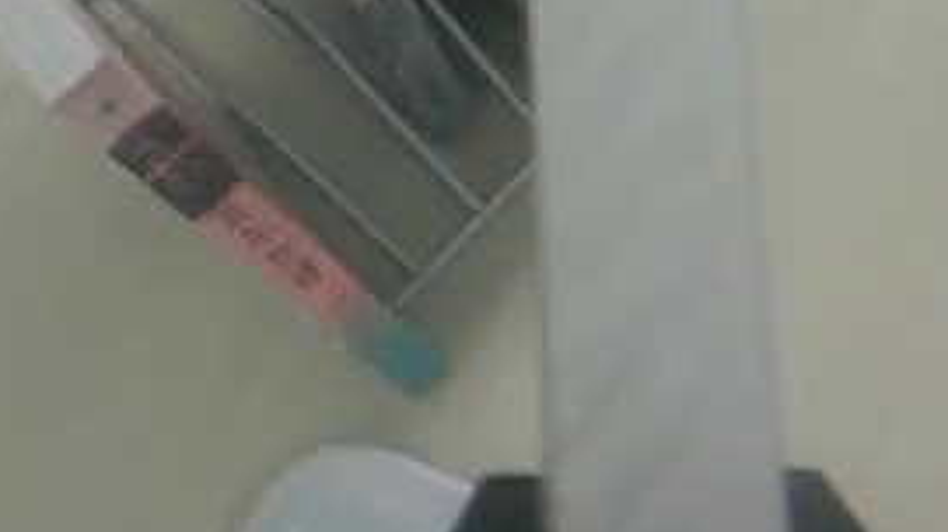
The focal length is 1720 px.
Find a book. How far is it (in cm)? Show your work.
Position in the image: (152, 134)
Endpoints: (70, 120), (132, 58)
Apparent size = √((132 − 70)² + (120 − 58)²) = 88 px
Actual size ≈ 1.9 cm
Depth = focal length × actual size / apparent size = 1720 × 1.9 / 88 = 37.1 cm
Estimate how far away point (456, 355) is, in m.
0.564
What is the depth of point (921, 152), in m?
0.551
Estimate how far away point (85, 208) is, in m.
0.624
